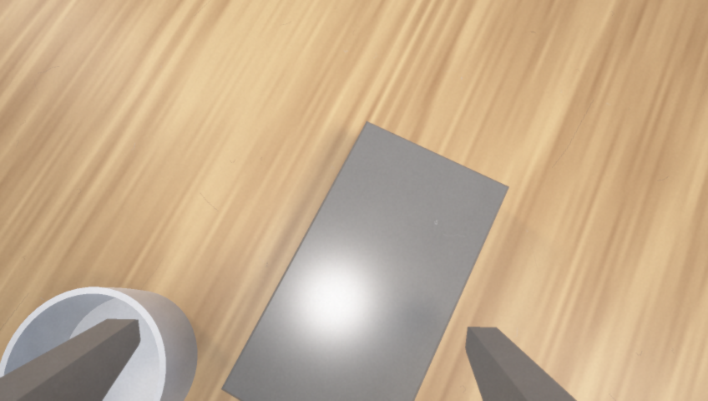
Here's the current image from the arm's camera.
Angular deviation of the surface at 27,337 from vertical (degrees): 0
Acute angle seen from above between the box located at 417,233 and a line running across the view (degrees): 63
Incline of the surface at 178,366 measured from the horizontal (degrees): 89
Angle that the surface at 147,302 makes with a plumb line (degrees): 1
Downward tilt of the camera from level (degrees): 77
